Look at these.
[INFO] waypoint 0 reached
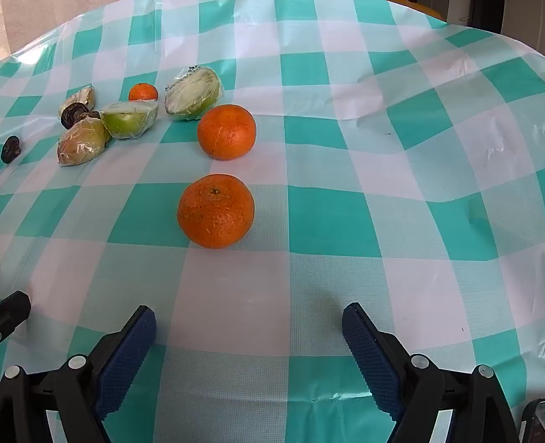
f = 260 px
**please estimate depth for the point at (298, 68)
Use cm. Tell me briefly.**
The depth of the point at (298, 68) is 28.2 centimetres.

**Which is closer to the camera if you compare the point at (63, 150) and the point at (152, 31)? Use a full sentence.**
Comparing how far the point at (63, 150) and the point at (152, 31) are from the camera, the nearer is the point at (63, 150).

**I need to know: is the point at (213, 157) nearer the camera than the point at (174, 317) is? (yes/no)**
No

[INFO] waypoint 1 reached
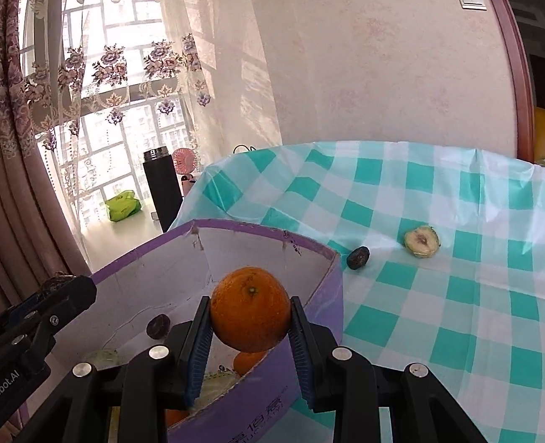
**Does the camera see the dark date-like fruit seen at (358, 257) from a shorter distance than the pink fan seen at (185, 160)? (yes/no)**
Yes

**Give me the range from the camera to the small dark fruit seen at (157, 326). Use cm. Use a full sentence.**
The range from the camera to the small dark fruit seen at (157, 326) is 31.2 centimetres.

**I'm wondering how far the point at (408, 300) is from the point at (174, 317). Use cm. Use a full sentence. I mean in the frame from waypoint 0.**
The direct distance between the point at (174, 317) and the point at (408, 300) works out to 12.7 centimetres.

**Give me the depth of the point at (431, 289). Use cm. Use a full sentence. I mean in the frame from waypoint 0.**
The point at (431, 289) has a depth from the camera of 13.3 centimetres.

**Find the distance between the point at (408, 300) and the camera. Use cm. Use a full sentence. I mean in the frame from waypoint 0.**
Looking through the camera, the point at (408, 300) is about 12.8 centimetres away.

